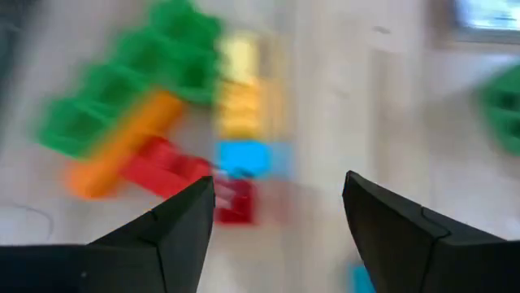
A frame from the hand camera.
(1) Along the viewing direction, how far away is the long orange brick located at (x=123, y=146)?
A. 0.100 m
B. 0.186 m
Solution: B.
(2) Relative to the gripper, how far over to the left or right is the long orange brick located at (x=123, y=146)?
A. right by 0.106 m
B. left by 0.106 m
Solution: B.
